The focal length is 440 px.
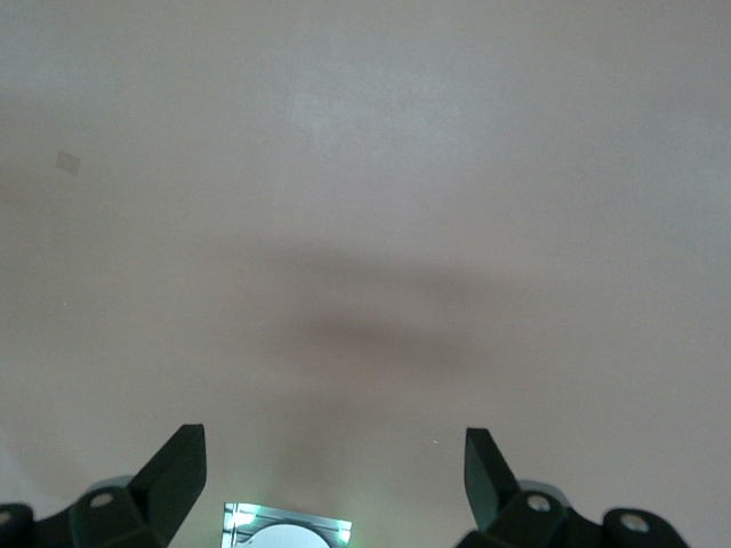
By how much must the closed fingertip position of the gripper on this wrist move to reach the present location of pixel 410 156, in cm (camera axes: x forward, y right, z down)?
(38.5, 6.3, -20.7)

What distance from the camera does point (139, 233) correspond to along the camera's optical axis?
0.583 metres

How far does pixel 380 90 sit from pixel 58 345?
0.567 m

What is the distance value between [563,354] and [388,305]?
0.249 m

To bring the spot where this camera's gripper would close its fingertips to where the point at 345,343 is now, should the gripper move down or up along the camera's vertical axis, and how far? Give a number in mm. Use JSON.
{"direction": "down", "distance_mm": 33}

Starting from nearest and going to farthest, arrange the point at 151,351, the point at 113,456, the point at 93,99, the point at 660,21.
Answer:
the point at 660,21 < the point at 93,99 < the point at 151,351 < the point at 113,456

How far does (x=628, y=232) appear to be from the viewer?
0.561 meters

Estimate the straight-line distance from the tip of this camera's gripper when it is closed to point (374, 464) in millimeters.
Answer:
536

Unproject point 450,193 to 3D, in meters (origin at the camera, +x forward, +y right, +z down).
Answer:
(0.557, 0.104, -0.104)

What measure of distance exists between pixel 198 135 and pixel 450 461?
1.863 ft

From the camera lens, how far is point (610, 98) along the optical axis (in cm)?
52.5

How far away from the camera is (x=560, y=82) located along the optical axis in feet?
1.714

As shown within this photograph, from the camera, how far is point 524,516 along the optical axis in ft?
0.327

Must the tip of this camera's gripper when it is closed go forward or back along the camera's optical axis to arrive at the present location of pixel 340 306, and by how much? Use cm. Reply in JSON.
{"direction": "forward", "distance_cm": 43.3}

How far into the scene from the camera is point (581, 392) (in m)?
0.613

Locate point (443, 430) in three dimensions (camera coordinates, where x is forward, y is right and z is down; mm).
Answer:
(635, 108, 224)

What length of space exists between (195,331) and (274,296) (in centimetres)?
12.5

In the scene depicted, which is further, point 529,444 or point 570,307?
point 529,444

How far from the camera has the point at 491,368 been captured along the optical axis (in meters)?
0.610

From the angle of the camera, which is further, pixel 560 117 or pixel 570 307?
pixel 570 307

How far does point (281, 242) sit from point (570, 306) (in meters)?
0.392

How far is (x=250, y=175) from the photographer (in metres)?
0.561

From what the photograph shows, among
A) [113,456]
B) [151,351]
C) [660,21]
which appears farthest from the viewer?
[113,456]

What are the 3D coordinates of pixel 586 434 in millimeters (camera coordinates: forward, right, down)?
(628, 312, 227)

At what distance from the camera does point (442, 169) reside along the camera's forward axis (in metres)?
0.551

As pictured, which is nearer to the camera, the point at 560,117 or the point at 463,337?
the point at 560,117

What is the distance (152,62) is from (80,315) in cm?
35.5
